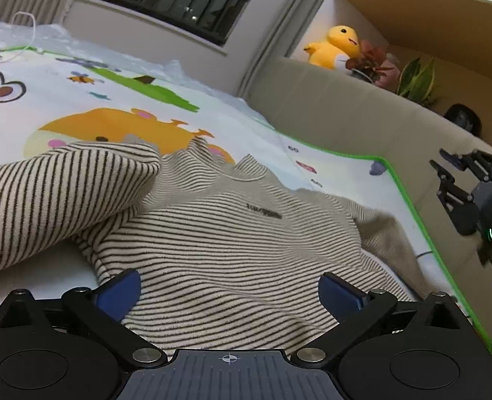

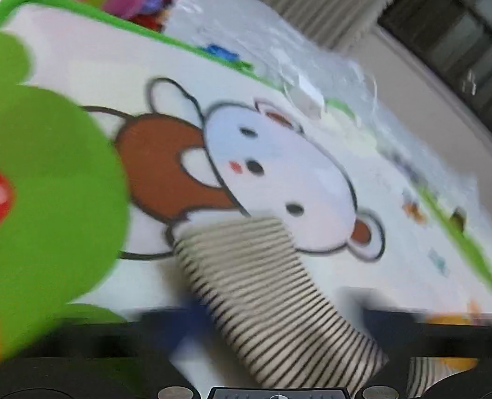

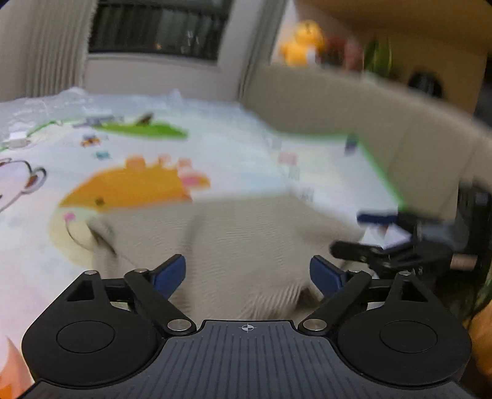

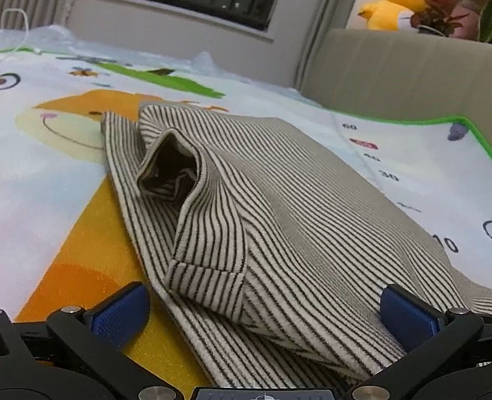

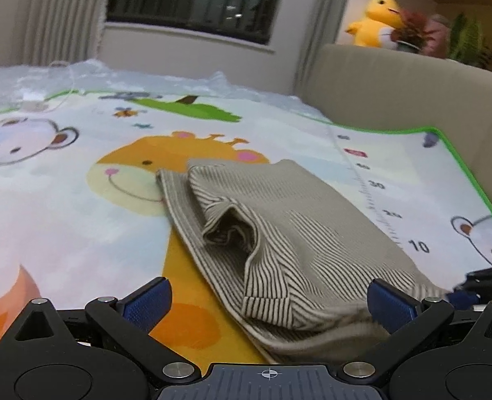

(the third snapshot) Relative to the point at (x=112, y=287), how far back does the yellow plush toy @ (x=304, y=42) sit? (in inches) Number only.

37.9

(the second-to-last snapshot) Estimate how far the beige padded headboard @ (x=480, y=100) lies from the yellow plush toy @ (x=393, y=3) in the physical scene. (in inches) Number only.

33.9

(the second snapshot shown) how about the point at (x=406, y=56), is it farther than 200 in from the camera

No.

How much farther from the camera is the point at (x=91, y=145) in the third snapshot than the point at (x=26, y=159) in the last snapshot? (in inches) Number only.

2.4

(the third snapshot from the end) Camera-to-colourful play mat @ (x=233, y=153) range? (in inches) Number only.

19.8

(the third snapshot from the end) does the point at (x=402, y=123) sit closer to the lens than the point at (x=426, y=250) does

No.

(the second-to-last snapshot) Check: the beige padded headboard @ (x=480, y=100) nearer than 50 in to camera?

Yes.

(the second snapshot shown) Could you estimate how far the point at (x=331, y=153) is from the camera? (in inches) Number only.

15.8

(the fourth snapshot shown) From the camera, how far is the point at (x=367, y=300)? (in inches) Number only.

5.1

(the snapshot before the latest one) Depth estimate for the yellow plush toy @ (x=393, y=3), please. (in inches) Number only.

47.5

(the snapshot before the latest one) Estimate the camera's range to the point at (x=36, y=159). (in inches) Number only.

8.4

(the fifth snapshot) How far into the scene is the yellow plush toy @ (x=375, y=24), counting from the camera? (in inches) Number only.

45.4

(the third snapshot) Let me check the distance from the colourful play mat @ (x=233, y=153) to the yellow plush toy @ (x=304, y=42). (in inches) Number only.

40.5

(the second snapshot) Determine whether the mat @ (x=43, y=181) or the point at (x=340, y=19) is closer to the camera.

mat @ (x=43, y=181)

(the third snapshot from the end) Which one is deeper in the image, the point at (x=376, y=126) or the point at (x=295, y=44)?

point at (x=295, y=44)

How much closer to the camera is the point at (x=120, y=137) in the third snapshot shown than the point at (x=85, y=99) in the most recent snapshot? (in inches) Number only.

8.0

